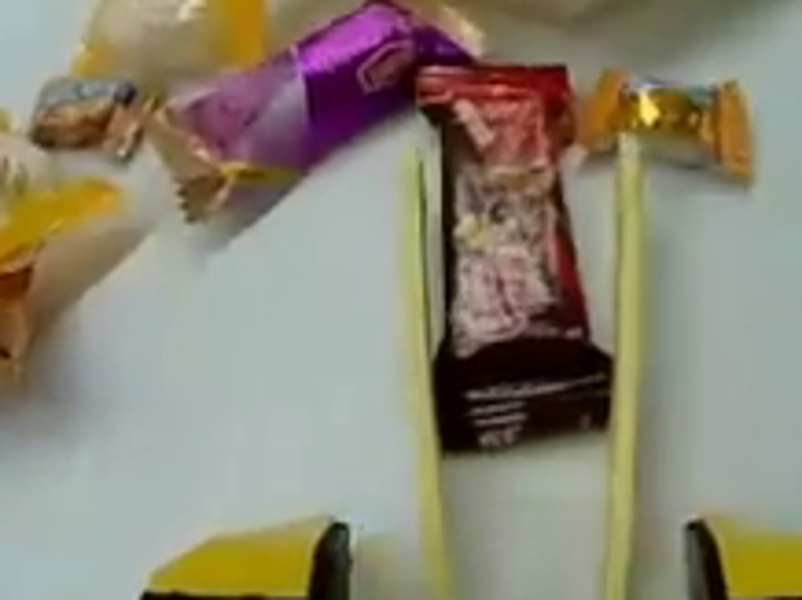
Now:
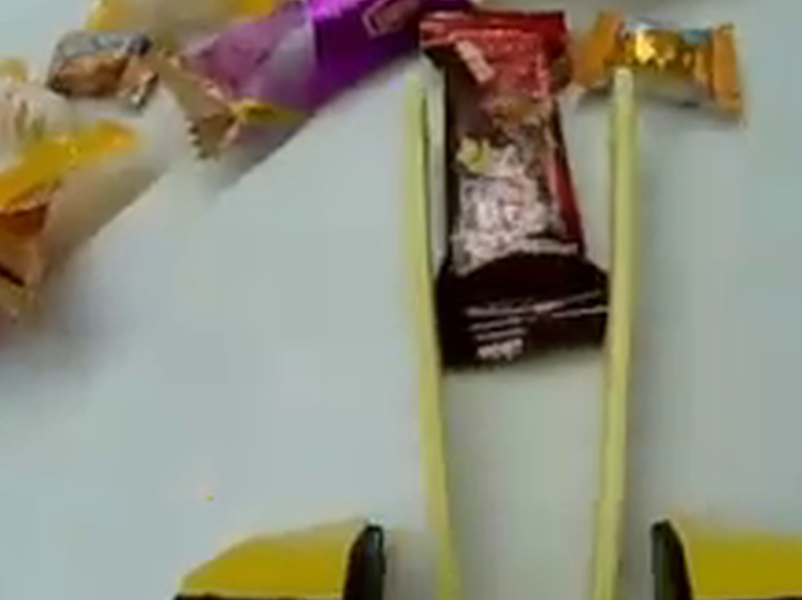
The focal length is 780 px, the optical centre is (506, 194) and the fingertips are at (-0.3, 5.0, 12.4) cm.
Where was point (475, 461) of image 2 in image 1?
[477, 547]
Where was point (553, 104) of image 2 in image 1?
[555, 172]
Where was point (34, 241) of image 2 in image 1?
[20, 304]
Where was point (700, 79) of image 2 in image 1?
[707, 139]
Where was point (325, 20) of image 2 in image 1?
[317, 75]
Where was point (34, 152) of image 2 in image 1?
[18, 211]
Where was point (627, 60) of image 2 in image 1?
[631, 123]
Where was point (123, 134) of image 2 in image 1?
[108, 191]
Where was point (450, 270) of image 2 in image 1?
[449, 351]
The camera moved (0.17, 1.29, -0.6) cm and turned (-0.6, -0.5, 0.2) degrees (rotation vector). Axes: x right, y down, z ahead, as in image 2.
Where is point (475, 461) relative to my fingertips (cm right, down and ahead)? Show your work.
Same point in image 1: (477, 547)
Lens distortion: too large to triangulate
Depth by eye ≈ 13.4 cm
Right of the camera ≈ -0.6 cm
Down from the camera ≈ 4.8 cm
From the fingertips = (right, down, depth) - fingertips = (-0.6, 4.8, 13.4) - (-0.3, 5.0, 12.4) = (-0.3, -0.2, 1.0) cm
Is that point where the fingertips would close? maybe
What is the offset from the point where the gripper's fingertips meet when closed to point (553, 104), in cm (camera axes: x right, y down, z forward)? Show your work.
Same point in image 1: (555, 172)
Lens distortion: small
With the camera's turn undone = (555, 172) rotated by (0.6, 0.5, -0.2) degrees = (562, 164)
Parallax in y = 164 - 104 = 60 px
Pixels from centre = 164 - 194 = -30 px
Depth = (focal length × move down - pixels from centre × move ahead) / parallax = (780 × 1.29 - (-30) × (-0.6)) / 60 = (1006.2 - 18) / 60 = 988.2 / 60 = 16.5 cm
Right of the camera = (x - centre x) × depth / focal length = (553 - 506) × 16.5 / 780 = 1.0 cm
Down from the camera = (y - centre y) × depth / focal length = (104 - 194) × 16.5 / 780 = -1.9 cm
From the fingertips = (right, down, depth) - fingertips = (1.0, -1.9, 16.5) - (-0.3, 5.0, 12.4) = (1.3, -6.9, 4.1) cm
Is that point where the fingertips would close? no
